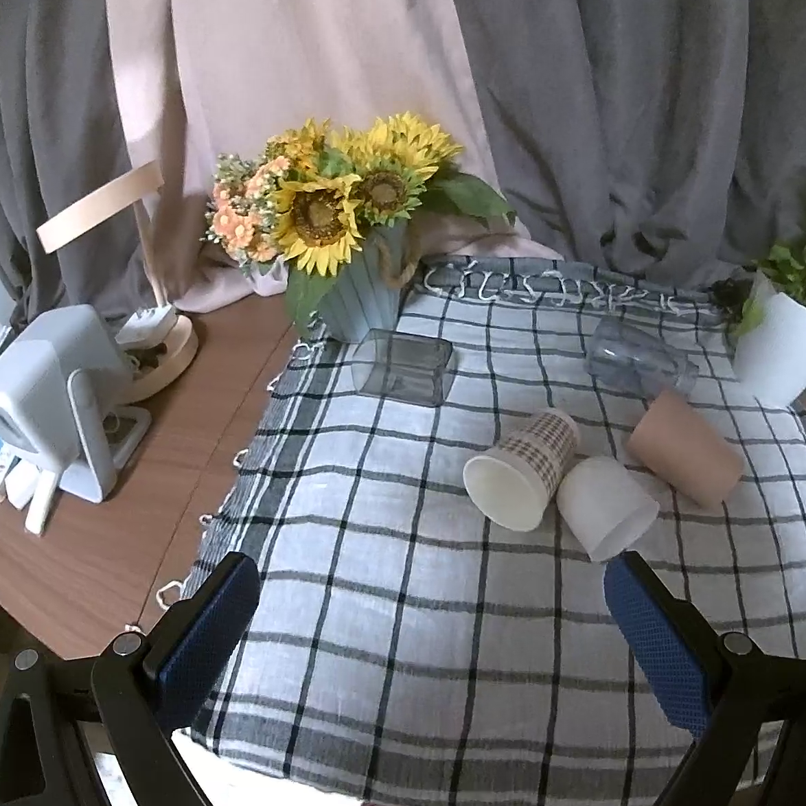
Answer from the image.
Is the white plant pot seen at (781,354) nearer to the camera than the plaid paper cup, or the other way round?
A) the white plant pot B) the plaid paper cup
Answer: B)
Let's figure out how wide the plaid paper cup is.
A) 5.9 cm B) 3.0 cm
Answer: A)
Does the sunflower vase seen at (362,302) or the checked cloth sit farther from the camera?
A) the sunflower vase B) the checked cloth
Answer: A)
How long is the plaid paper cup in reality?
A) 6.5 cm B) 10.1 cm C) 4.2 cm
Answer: B)
